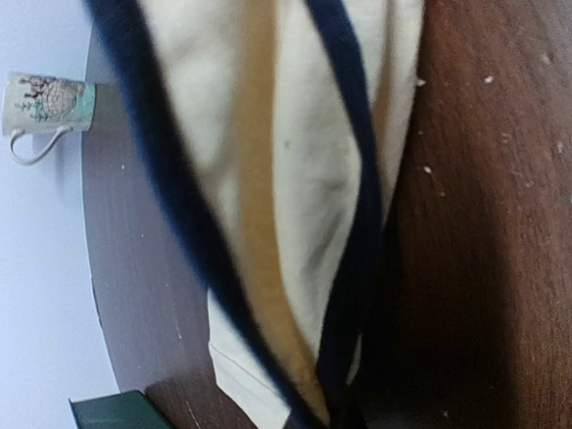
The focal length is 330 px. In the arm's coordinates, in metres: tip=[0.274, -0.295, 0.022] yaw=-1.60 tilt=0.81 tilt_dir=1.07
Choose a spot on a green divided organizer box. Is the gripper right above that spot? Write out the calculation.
Green divided organizer box: pixel (122, 423)
Where the gripper would land: (349, 385)
Error right in the picture ≈ -0.205 m
Error up in the picture ≈ -0.128 m
Picture right, in the arm's axes = (cos(yaw), sin(yaw)) = (cos(-1.60), sin(-1.60)) = (-0.029, -1.000)
Picture up, in the arm's axes = (-sin(yaw), cos(yaw)) = (1.000, -0.029)
Move = error right * picture right + error up * picture up = -0.205 * (-0.029, -1.000) + (-0.128) * (1.000, -0.029) = (-0.122, 0.209) m
New position = tip + move = (0.274, -0.295) + (-0.122, 0.209) = (0.152, -0.086) m
Distance to move = sqrt((-0.122)^2 + 0.209^2) = 0.242 m
Lined up (within 0.02 m)? 0.242 >= 0.02, so no
